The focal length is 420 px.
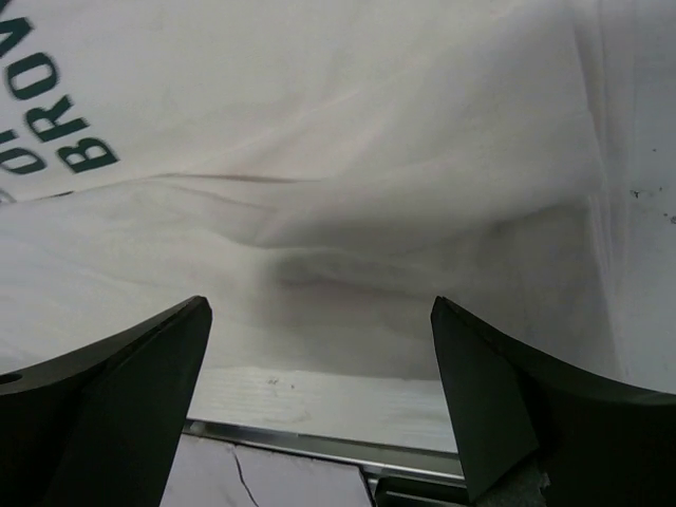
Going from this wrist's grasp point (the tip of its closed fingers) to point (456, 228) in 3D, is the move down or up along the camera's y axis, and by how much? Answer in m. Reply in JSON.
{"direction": "up", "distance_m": 0.028}

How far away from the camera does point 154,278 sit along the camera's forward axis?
0.21 meters

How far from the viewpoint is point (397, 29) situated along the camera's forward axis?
0.12m

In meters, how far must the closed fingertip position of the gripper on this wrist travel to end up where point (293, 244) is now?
0.03

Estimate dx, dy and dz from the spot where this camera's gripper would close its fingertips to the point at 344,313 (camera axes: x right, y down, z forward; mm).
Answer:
(9, 7, 34)

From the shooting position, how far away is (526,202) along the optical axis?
0.437 ft

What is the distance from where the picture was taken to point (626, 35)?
4.05 inches

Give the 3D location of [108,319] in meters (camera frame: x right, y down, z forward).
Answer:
(-0.136, 0.035, 0.242)

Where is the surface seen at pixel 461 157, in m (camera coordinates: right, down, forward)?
(0.039, -0.033, 0.132)

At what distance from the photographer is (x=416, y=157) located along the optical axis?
13.6cm

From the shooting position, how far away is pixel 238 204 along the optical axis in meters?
0.17

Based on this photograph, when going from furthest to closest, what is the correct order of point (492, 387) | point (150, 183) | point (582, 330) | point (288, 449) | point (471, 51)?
1. point (288, 449)
2. point (150, 183)
3. point (582, 330)
4. point (471, 51)
5. point (492, 387)

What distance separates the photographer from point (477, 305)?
6.31 inches

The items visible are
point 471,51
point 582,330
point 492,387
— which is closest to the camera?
point 492,387

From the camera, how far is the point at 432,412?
20.2 cm

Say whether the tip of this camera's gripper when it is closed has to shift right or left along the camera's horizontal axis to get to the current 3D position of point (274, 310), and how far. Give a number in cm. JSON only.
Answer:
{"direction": "left", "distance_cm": 2.4}

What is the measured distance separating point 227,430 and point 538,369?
23.9cm

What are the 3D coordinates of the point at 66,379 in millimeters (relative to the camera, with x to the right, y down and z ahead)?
(-48, 21, 73)

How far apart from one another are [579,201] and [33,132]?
217 millimetres

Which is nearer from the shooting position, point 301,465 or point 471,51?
point 471,51

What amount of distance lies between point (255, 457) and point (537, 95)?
0.26 meters

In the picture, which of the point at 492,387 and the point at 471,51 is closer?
the point at 492,387

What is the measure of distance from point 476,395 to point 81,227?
0.638 feet

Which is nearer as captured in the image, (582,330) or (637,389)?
(637,389)

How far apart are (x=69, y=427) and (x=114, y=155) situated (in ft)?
0.44

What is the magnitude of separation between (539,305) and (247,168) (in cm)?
12.0

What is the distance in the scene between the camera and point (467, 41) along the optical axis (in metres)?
0.11
